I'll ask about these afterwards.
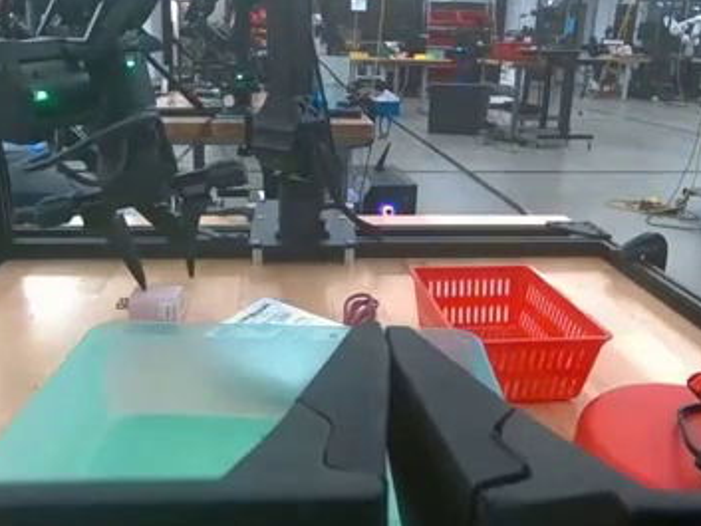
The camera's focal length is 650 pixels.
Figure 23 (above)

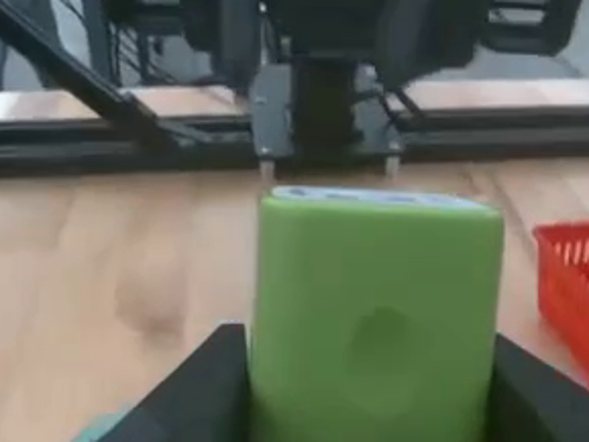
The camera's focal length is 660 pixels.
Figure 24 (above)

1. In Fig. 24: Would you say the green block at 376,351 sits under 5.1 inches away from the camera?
yep
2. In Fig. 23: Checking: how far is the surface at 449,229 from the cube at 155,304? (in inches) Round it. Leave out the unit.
16
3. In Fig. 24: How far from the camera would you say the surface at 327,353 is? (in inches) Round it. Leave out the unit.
4
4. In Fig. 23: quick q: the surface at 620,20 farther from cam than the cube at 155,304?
yep
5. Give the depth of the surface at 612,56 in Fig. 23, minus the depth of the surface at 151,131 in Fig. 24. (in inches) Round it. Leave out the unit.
149
